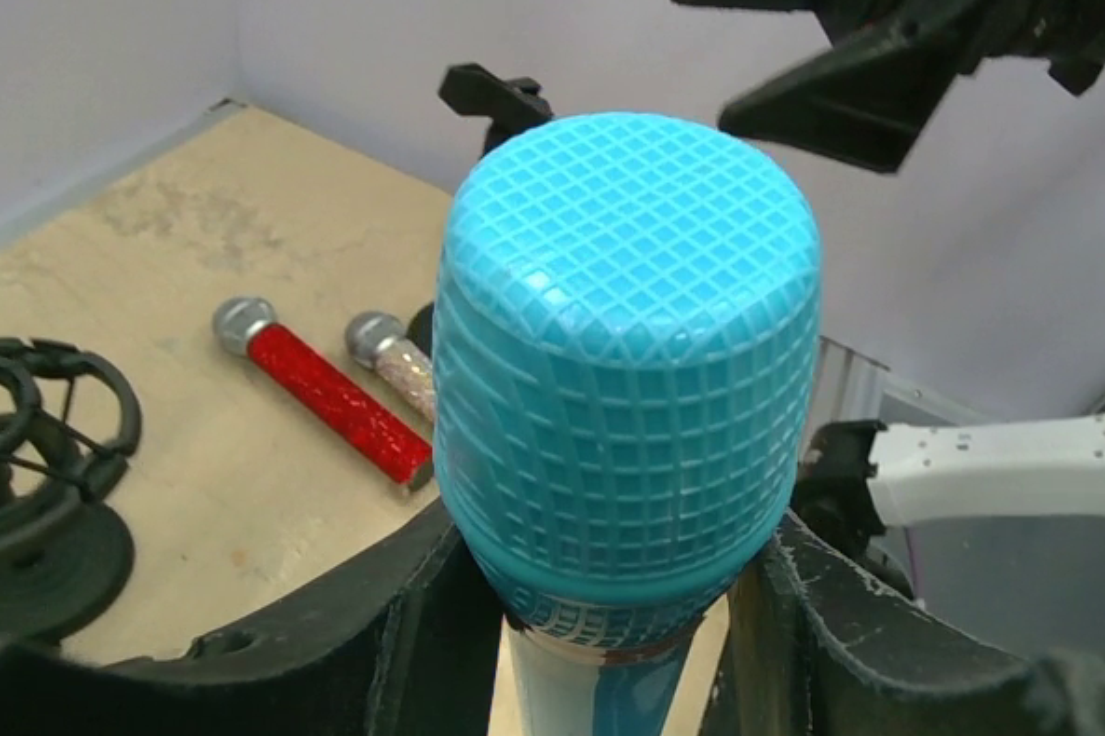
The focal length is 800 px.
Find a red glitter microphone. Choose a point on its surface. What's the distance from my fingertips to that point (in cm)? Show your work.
Where the fingertips would meet: at (617, 481), depth ≈ 14.8 cm
Red glitter microphone: at (256, 338), depth ≈ 65.7 cm
Ahead = object depth - fingertip depth = 65.7 - 14.8 = 50.9 cm
Right of the fingertips ≈ -32.6 cm
Down from the fingertips ≈ -3.4 cm
Straight-line distance = √(ahead² + right² + down²) = √(50.9² + (-32.6)² + (-3.4)²) = 60.5 cm
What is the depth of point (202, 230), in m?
0.771
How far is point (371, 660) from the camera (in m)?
0.069
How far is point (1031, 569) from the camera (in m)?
0.765
